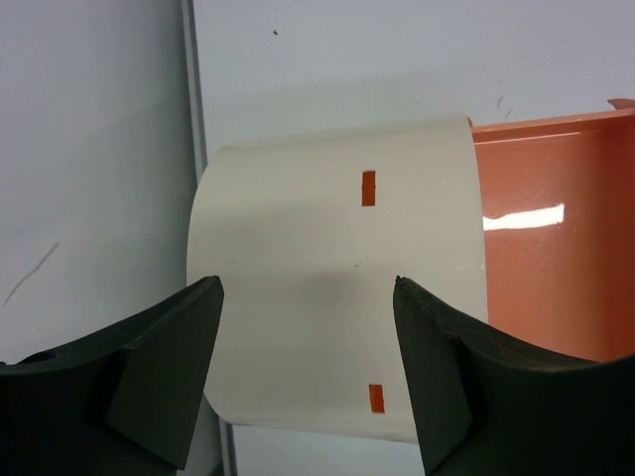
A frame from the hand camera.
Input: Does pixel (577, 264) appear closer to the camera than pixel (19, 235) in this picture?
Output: Yes.
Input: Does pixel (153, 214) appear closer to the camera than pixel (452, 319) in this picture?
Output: No.
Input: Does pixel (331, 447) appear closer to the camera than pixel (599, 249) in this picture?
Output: No.
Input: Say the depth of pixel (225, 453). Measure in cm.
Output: 50.1 centimeters.
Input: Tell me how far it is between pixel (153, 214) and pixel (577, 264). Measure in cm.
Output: 46.4 centimeters.
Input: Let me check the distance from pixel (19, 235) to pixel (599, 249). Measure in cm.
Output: 45.0 centimeters.
